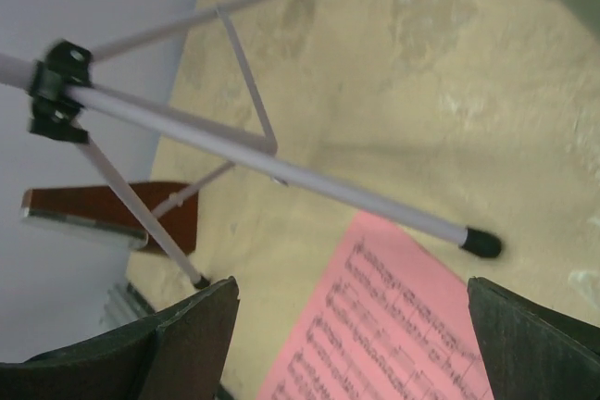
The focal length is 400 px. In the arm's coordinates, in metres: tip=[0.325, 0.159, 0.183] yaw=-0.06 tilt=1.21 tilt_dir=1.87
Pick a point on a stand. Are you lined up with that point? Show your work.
Stand: pixel (61, 90)
Where the gripper would land if lowered straight down: (528, 301)
Offset right in the image ≈ -0.199 m
Offset up in the image ≈ 0.136 m
Image right, in the arm's axes = (cos(yaw), sin(yaw)) = (cos(-0.06), sin(-0.06)) = (0.998, -0.060)
Image up, in the arm's axes = (-sin(yaw), cos(yaw)) = (0.060, 0.998)
Move = offset right × image right + offset up × image up = -0.199 × (0.998, -0.060) + 0.136 × (0.060, 0.998) = (-0.190, 0.148) m
New position = tip + move = (0.325, 0.159) + (-0.190, 0.148) = (0.135, 0.307) m
Length of the move = √((-0.190)² + 0.148²) = 0.241 m
Lined up (within 0.02 m)? 0.241 ≥ 0.02, so no
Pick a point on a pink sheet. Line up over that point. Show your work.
Pink sheet: pixel (380, 349)
Where the gripper would land if lowered straight down: (528, 301)
Offset right in the image ≈ -0.130 m
Offset up in the image ≈ -0.033 m
Image right, in the arm's axes = (cos(yaw), sin(yaw)) = (cos(-0.06), sin(-0.06)) = (0.998, -0.060)
Image up, in the arm's axes = (-sin(yaw), cos(yaw)) = (0.060, 0.998)
Move = offset right × image right + offset up × image up = -0.130 × (0.998, -0.060) + (-0.033) × (0.060, 0.998) = (-0.132, -0.025) m
New position = tip + move = (0.325, 0.159) + (-0.132, -0.025) = (0.193, 0.134) m
Length of the move = √((-0.132)² + (-0.025)²) = 0.134 m
Lined up to begin with (within 0.02 m)? 0.134 ≥ 0.02, so no
